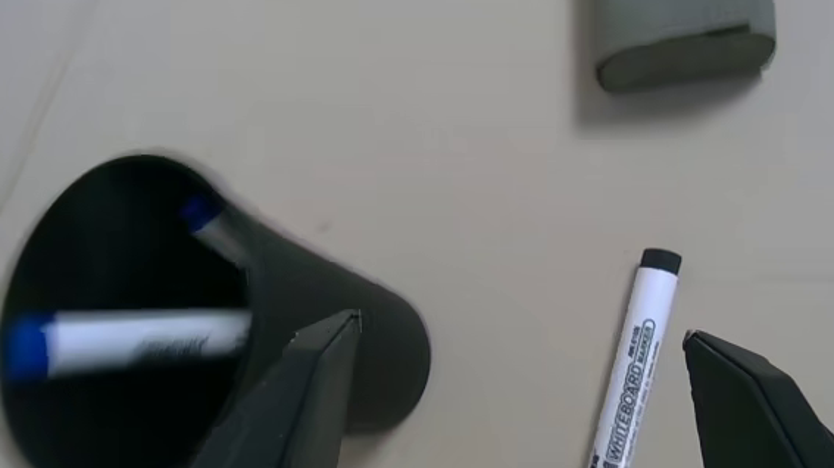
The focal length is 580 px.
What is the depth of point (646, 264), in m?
0.21
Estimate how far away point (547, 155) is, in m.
0.24
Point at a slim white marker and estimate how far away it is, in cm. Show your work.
Location: (655, 283)
Endpoints: (602, 411), (639, 420)
Apparent span = sqrt((639 - 602)**2 + (420 - 411)**2) = 38 px
True span ~ 1.3 cm
Depth = focal length * true span / apparent span = 580 * 1.3 / 38 = 19.8 cm
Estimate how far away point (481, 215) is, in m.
0.25
